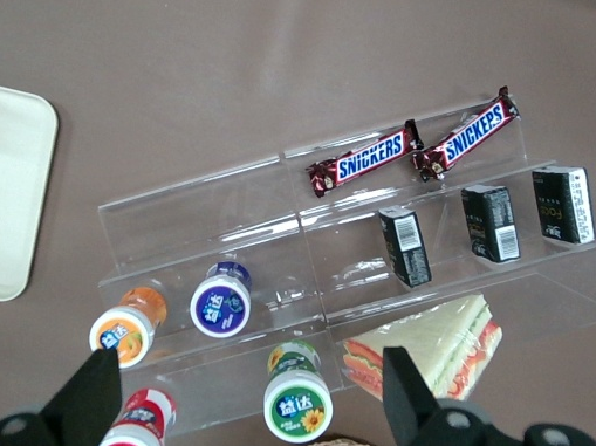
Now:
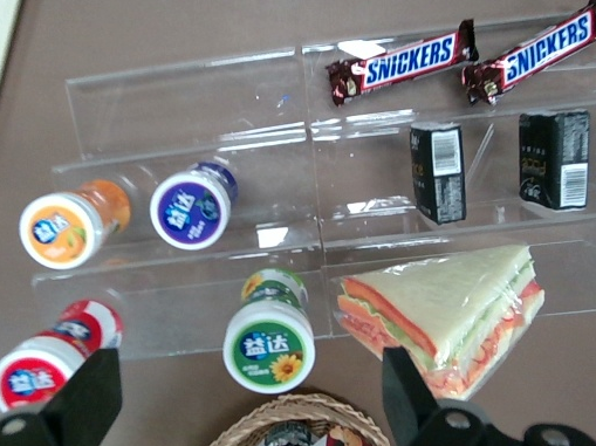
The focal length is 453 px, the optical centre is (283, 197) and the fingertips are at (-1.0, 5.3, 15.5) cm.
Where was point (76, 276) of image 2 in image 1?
[134, 371]
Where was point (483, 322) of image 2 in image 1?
[451, 363]
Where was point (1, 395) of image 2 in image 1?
out of view
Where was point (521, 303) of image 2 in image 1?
[480, 343]
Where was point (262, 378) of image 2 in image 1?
[296, 431]
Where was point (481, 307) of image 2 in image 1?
[448, 352]
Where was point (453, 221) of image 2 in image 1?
[423, 283]
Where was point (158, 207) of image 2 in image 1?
[196, 308]
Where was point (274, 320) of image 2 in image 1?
[298, 385]
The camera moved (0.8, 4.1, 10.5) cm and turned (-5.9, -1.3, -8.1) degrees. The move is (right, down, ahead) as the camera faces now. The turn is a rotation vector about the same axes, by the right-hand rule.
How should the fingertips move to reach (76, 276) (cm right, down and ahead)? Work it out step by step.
Same point in image 1: (134, 371)
Lens distortion: small
Corrected for the turn = (134, 371) rotated by (5.9, 1.3, 8.1) degrees = (131, 298)
Parallax in x = 131 - 76 = 55 px
Pixels from centre = 131 - 283 = -152 px
Depth = (focal length * move right - pixels from centre * move ahead) / parallax = (453 * 0.8 - (-152) * 10.5) / 55 = (362.4 - (-1596)) / 55 = 1958.4 / 55 = 35.6 cm
Right of the camera ≈ -16.4 cm
Down from the camera ≈ 6.3 cm
From the fingertips = (right, down, depth) - fingertips = (-16.4, 6.3, 35.6) - (-1.0, 5.3, 15.5) = (-15.4, 1.0, 20.1) cm
Would the fingertips close on that exact spot? no
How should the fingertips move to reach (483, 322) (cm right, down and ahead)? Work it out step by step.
Same point in image 1: (451, 363)
Lens distortion: small
Corrected for the turn = (451, 363) rotated by (5.9, 1.3, 8.1) degrees = (436, 335)
Parallax in x = 436 - 483 = -47 px
Pixels from centre = 436 - 283 = 153 px
Depth = (focal length * move right - pixels from centre * move ahead) / parallax = (453 * 0.8 - 153 * 10.5) / (-47) = (362.4 - 1606.5) / (-47) = -1244.1 / (-47) = 26.5 cm
Right of the camera = (x - centre x) * depth / focal length = (483 - 283) * 26.5 / 453 = 11.7 cm
Down from the camera = (y - centre y) * depth / focal length = (322 - 197) * 26.5 / 453 = 7.3 cm
From the fingertips = (right, down, depth) - fingertips = (11.7, 7.3, 26.5) - (-1.0, 5.3, 15.5) = (12.7, 2.0, 11.0) cm
Would the fingertips close on that exact spot? no
